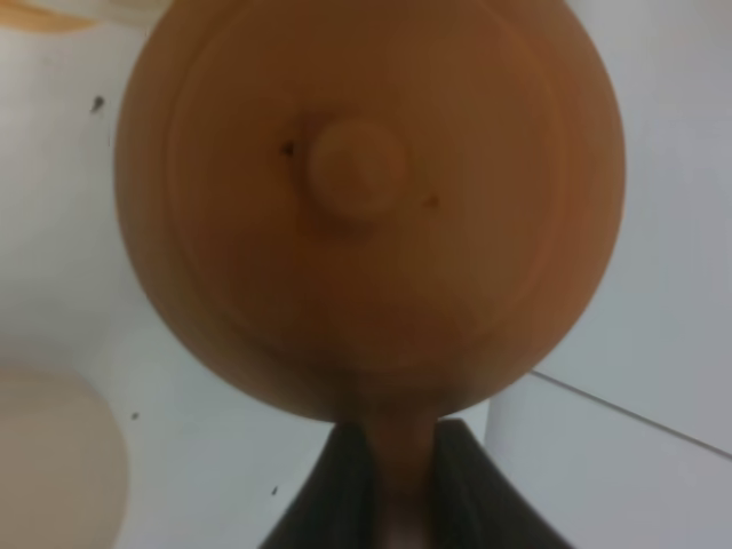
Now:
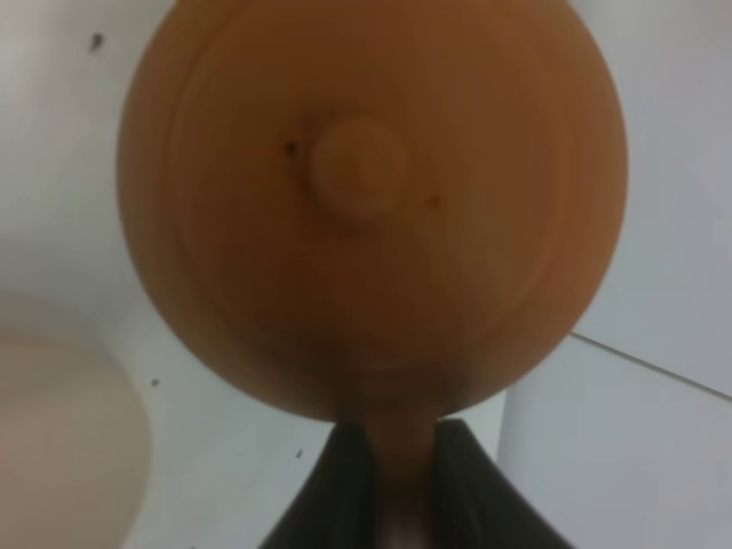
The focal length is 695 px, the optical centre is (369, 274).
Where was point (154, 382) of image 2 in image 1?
[134, 415]
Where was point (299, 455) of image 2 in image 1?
[274, 492]
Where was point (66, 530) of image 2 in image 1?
out of view
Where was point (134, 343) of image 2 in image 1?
[117, 377]
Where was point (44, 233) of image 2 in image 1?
[38, 273]
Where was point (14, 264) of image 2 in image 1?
[10, 300]
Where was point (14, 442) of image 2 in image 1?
out of view
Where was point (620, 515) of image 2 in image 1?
out of view
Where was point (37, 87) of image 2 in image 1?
[40, 142]
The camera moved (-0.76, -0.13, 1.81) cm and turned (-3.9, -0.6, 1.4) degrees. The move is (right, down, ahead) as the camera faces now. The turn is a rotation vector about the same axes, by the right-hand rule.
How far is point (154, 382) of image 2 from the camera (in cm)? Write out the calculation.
Match in image 1: (134, 415)
Lens distortion: small
Without the rotation = (134, 415) rotated by (3.9, 0.6, -1.4) degrees = (148, 371)
Shift in y = 371 - 382 = -11 px
Pixels from centre = 371 - 274 = 97 px
Depth = (focal length * move down - pixels from centre * move ahead) / shift = (695 * (-0.13) - 97 * 1.81) / (-11) = (-90.35 - 175.57) / (-11) = -265.92 / (-11) = 24.2 cm
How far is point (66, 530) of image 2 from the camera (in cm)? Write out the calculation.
Match in image 1: out of view, so can't triangulate
Depth by eye: about 22.0 cm
